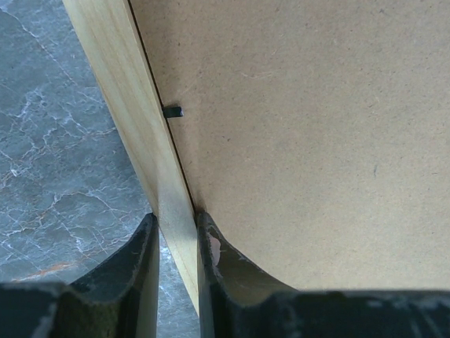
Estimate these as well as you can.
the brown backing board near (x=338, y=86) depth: 12.0 cm
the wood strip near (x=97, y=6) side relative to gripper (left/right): left
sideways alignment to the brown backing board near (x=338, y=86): right 5.7 cm
